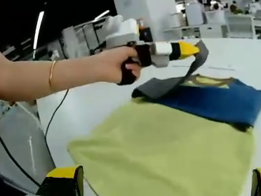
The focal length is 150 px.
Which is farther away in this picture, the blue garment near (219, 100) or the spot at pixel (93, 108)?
The spot at pixel (93, 108).
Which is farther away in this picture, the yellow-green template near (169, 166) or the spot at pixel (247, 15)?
The spot at pixel (247, 15).
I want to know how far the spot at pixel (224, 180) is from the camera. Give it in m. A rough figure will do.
0.15 m.
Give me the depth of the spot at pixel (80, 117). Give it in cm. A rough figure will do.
48 cm.
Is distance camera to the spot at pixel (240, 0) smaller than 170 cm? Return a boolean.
False
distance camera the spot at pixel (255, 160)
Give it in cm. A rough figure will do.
15 cm.
